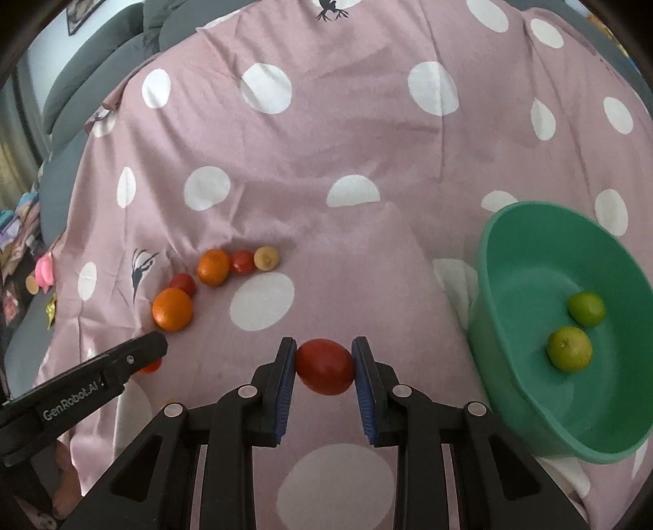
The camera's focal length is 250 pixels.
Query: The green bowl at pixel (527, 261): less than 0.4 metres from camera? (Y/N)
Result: Y
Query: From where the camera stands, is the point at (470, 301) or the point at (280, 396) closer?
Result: the point at (280, 396)
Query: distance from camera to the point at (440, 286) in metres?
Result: about 0.170 metres
